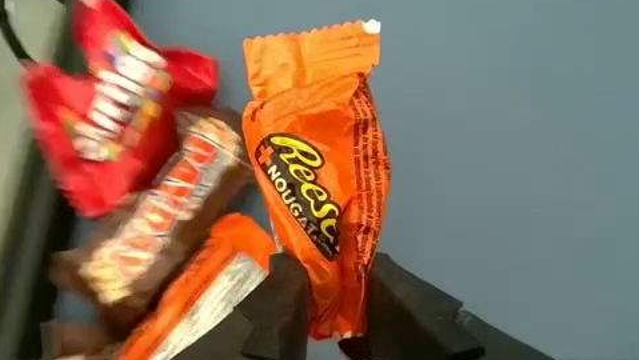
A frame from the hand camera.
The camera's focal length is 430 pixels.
**Estimate the depth separation of the surface at (191, 40) relative to the surface at (223, 348).**
12 cm

**Estimate the depth separation of the surface at (528, 186) relative to the surface at (482, 342).**
9 cm

**Compute the norm of the vector from the surface at (223, 348) to the surface at (604, 291).**
13 cm

**What's the depth to the surface at (194, 234)?**
14 cm

**How far from the camera would you say the surface at (155, 324) is?**
14 cm

**Say the depth of the surface at (604, 291).**
14 cm

**distance from the surface at (482, 342) to the surface at (191, 40)?**
16 cm

